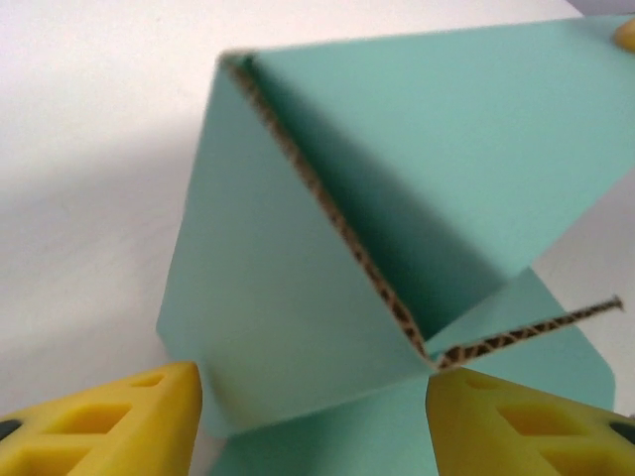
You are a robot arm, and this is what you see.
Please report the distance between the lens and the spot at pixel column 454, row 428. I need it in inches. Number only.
3.1

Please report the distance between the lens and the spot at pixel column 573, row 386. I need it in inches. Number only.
7.5

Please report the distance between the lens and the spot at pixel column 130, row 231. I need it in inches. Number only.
5.7

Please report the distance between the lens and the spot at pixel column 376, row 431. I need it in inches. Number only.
5.6

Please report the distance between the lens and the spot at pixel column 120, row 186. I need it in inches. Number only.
5.9

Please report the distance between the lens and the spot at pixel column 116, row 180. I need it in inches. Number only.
6.0

